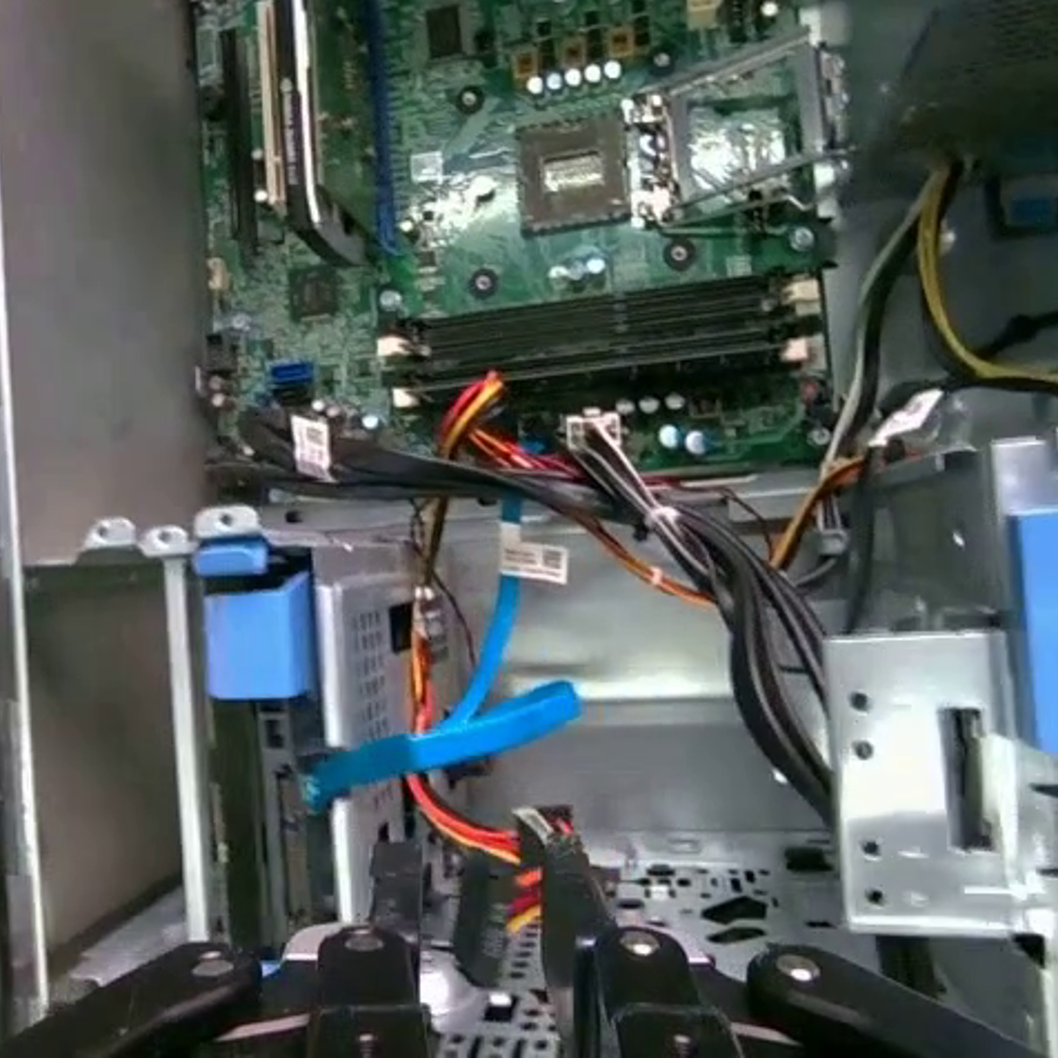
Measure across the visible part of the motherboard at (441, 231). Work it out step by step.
Real size ≈ 24.8 cm
Endpoints: (210, 231), (830, 231)
Apparent size = 830 - 210 = 620 px
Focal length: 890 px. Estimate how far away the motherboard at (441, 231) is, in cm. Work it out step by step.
Depth = focal length · real size / apparent size = 890 · 24.8 / 620 = 35.6 cm
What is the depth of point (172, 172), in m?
0.363
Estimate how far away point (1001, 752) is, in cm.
17.3
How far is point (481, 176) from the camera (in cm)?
34.9
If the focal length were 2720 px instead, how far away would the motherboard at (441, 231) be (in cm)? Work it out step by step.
Depth = focal length · real size / apparent size = 2720 · 24.8 / 620 = 108.8 cm
